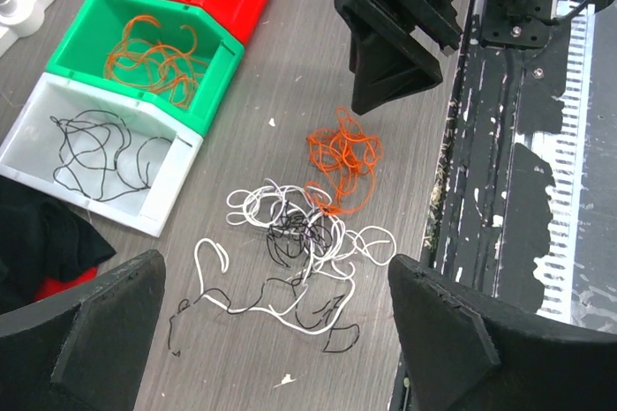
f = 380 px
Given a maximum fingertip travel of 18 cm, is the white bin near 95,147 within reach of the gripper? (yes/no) No.
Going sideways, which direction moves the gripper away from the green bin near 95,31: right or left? Right.
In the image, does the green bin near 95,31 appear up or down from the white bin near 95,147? Up.
